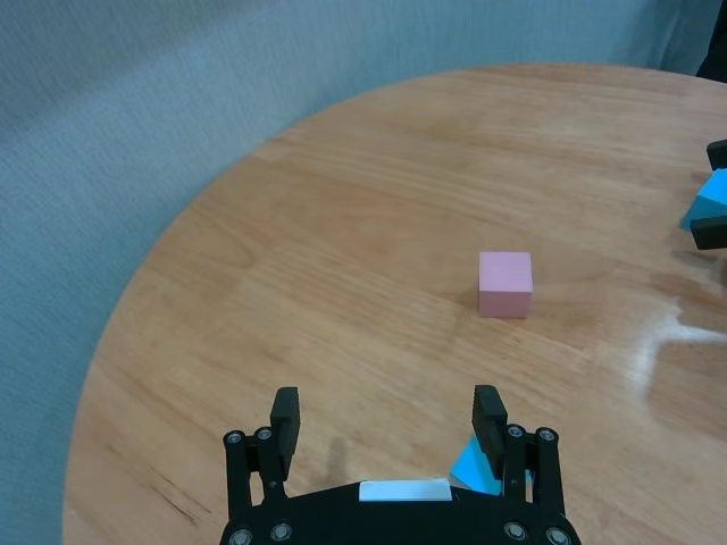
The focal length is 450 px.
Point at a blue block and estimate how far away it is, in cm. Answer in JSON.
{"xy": [710, 203], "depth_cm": 27.4}
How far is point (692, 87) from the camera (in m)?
0.379
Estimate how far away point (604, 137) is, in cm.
36.4
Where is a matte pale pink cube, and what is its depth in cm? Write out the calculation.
Pixel: (506, 271)
Opposite edges: (505, 252), (505, 317)
Size in pixels = 317 - 252 = 65 px
Physical size ~ 4.1 cm
Distance = focal length * physical size / size in pixels = 450 * 4.1 / 65 = 28.4 cm
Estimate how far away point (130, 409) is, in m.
0.296
